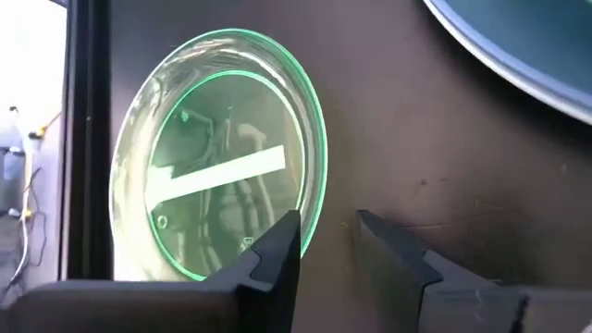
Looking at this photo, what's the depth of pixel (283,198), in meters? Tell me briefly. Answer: In this image, the depth of pixel (283,198) is roughly 0.130 m.
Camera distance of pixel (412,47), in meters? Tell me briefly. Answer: From the lens, pixel (412,47) is about 0.126 m away.
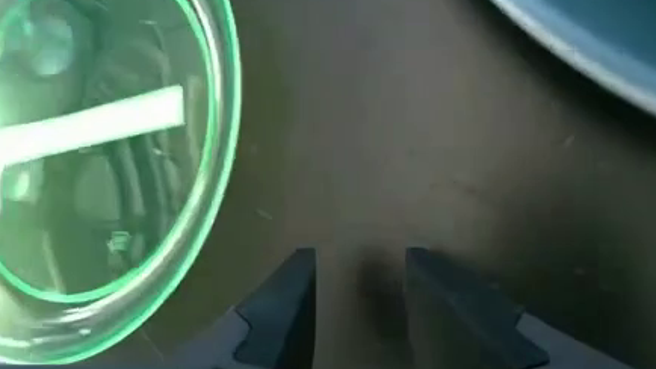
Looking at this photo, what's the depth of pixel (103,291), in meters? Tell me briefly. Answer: In this image, the depth of pixel (103,291) is roughly 0.140 m.
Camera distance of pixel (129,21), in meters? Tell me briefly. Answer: From the lens, pixel (129,21) is about 0.141 m away.
